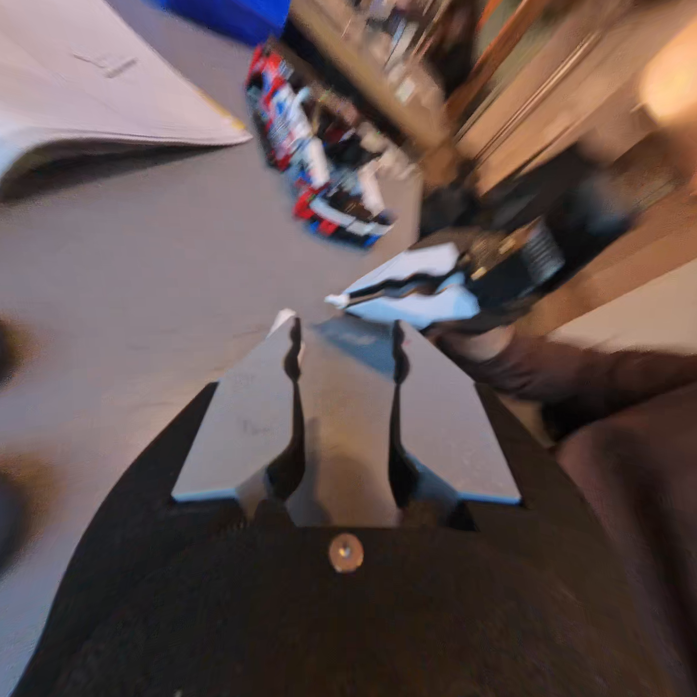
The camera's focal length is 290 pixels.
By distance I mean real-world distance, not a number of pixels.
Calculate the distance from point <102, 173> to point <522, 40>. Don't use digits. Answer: Two hundred seventy-seven inches.
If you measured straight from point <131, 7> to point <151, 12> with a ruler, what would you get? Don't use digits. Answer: One inch.
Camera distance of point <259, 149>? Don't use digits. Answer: Thirteen inches.
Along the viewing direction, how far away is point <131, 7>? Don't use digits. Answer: Thirteen inches.
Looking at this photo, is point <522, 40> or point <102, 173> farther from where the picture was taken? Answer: Point <522, 40>.
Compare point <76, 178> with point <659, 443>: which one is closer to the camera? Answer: Point <76, 178>.
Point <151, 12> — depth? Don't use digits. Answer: Fourteen inches.
